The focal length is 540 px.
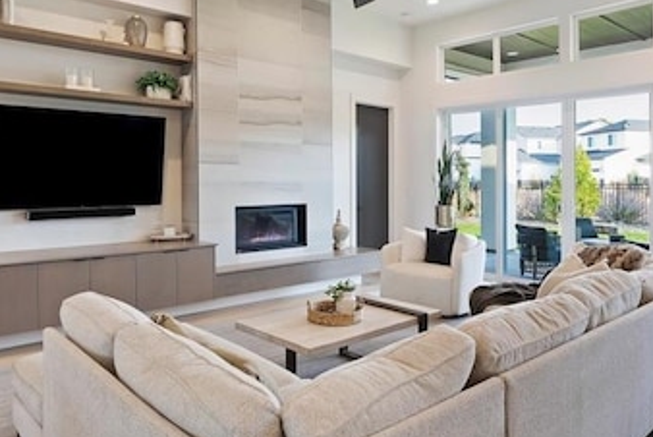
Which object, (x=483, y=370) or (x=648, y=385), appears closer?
(x=483, y=370)

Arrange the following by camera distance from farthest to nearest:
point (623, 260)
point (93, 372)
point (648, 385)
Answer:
point (623, 260), point (648, 385), point (93, 372)

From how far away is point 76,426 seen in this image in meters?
1.84

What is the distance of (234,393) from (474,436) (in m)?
0.70

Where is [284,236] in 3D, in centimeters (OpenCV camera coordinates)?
(-48, 20, 615)

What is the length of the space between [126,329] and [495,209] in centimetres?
594

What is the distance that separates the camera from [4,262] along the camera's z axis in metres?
3.95

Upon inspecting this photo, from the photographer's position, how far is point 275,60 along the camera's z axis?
19.1ft

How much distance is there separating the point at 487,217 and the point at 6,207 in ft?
17.9

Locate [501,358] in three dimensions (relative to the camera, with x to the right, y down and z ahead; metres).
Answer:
(0.55, 0.44, 1.75)

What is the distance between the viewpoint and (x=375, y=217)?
7.84m

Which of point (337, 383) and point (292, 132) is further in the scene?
point (292, 132)

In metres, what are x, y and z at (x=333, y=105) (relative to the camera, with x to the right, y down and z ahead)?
(0.08, -1.47, 6.92)

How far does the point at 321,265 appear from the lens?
5.99 m

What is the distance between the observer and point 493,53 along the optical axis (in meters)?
6.84

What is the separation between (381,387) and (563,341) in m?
0.95

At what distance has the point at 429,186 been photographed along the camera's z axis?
7.54 metres

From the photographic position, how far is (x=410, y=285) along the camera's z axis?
16.6 ft

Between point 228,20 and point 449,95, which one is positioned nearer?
point 228,20

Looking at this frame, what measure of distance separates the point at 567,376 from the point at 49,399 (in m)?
1.92

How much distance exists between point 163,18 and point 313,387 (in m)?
4.79

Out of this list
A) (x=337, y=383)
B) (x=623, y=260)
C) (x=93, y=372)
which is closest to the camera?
(x=337, y=383)

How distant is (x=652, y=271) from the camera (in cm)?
293
